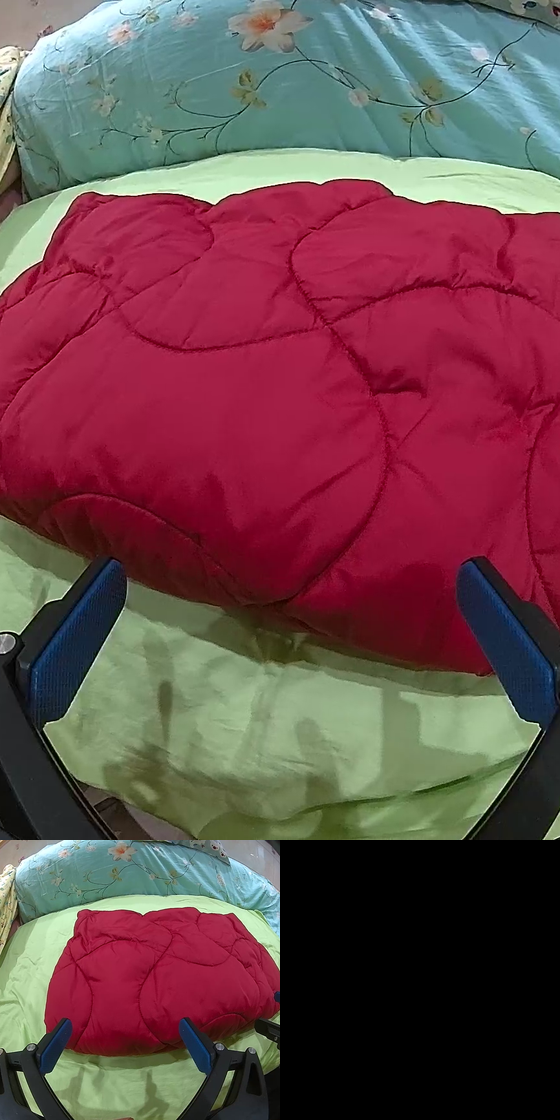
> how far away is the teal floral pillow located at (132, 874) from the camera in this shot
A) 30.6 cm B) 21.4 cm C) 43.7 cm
C
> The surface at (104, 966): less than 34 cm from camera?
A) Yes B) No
A
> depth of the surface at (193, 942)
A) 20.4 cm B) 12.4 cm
A
